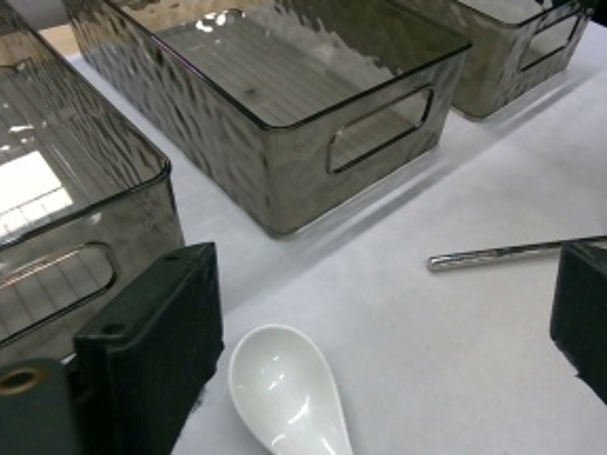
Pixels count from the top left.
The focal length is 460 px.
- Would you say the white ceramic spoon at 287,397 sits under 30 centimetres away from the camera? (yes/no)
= Yes
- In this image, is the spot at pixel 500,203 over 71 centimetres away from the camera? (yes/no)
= No
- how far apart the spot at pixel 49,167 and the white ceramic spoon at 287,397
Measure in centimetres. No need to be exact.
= 21
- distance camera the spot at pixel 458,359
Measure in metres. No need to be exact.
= 0.21
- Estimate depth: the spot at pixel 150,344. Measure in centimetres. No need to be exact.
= 7
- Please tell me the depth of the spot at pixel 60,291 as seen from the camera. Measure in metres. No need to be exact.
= 0.23
